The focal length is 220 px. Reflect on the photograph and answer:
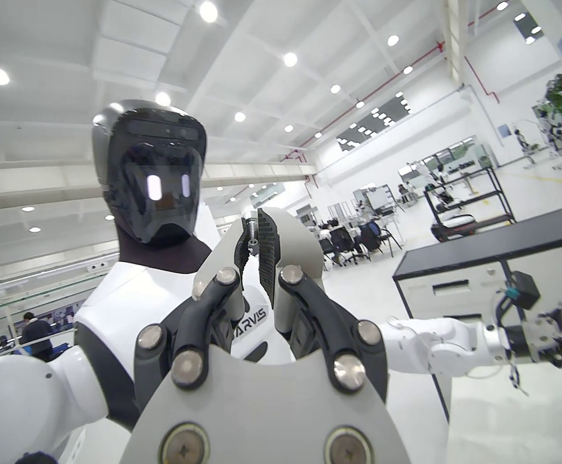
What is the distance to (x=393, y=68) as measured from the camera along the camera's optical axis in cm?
534.3

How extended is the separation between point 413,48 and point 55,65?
7431mm

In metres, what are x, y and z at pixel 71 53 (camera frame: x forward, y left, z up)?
(2.495, 2.920, 2.486)

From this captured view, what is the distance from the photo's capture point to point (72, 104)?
3170 mm

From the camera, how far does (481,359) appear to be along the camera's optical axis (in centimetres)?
38.1

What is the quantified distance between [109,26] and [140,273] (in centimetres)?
404.8

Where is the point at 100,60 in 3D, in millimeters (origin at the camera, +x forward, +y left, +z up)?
(2725, 2652, 2506)

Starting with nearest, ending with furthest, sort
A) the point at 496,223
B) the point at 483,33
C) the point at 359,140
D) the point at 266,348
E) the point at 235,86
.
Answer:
the point at 266,348, the point at 496,223, the point at 235,86, the point at 483,33, the point at 359,140

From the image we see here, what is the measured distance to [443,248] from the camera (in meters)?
0.994

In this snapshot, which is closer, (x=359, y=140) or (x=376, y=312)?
(x=376, y=312)

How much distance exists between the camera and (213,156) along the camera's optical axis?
242.61 inches

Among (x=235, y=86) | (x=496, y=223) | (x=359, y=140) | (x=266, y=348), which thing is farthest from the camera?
(x=359, y=140)

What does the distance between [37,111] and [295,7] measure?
4555mm

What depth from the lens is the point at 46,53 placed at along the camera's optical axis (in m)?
2.337

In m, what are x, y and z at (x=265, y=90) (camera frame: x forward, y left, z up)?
(4.622, 0.391, 3.188)

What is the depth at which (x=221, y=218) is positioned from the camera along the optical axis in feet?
22.775

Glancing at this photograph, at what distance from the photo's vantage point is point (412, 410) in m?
1.220

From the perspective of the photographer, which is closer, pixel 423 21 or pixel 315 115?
pixel 423 21

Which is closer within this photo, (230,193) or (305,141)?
(230,193)

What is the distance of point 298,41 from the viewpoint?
385.0cm

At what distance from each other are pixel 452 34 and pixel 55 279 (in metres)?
11.136

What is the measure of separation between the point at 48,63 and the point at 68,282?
4.998 metres

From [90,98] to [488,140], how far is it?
923.5cm
